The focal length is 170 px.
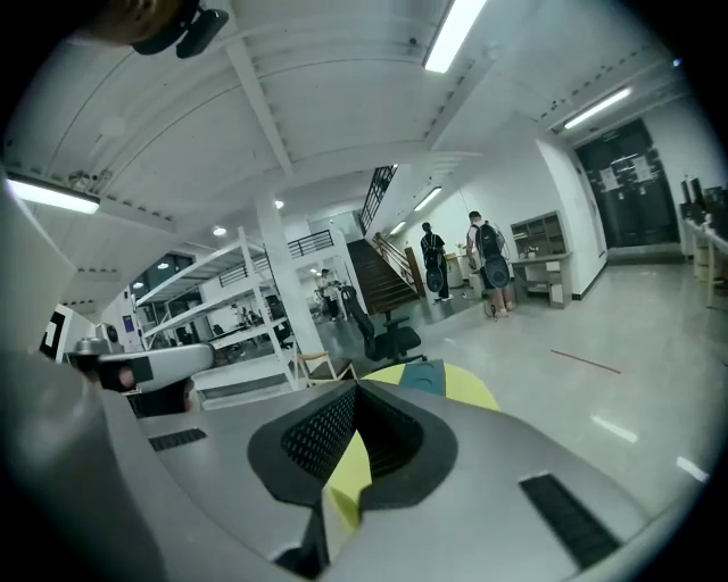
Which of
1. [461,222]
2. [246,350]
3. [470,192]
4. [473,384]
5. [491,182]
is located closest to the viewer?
[473,384]

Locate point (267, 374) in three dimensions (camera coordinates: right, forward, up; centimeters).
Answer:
(-87.4, 139.7, -74.5)

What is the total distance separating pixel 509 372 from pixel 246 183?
338.7 centimetres

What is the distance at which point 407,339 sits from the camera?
1.571 metres

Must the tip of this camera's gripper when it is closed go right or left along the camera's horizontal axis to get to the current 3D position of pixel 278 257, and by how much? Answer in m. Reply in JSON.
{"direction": "left", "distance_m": 0.928}

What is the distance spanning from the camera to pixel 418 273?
3713mm

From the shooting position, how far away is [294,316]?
5.998ft

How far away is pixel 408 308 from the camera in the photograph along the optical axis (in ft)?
10.554

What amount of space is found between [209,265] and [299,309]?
1.059 m

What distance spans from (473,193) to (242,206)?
3779 mm

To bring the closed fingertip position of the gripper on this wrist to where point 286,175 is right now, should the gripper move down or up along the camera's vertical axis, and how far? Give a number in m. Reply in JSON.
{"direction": "up", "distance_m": 1.472}

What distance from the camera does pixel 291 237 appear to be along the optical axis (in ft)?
20.759

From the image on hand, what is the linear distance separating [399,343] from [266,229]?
1.875 metres

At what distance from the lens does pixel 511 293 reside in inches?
83.06

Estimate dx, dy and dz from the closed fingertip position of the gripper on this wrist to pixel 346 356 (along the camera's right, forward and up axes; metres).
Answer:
(-0.196, 2.066, -0.759)

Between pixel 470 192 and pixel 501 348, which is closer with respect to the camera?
pixel 501 348

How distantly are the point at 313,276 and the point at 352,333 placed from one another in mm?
3982

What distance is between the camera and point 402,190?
3.062 meters

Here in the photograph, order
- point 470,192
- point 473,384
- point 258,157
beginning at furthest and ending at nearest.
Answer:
point 470,192 → point 258,157 → point 473,384

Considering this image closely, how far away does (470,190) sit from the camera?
104.91 inches

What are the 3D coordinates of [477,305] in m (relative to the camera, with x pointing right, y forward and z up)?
(1.636, 2.166, -0.150)

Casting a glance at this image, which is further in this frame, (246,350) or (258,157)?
(246,350)

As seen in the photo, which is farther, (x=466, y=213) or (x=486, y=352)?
(x=466, y=213)

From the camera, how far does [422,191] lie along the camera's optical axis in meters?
3.600

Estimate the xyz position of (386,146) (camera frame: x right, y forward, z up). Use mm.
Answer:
(317, 1813, 1940)

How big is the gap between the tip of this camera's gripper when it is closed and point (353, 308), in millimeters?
1488

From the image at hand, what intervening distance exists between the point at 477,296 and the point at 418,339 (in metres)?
1.659
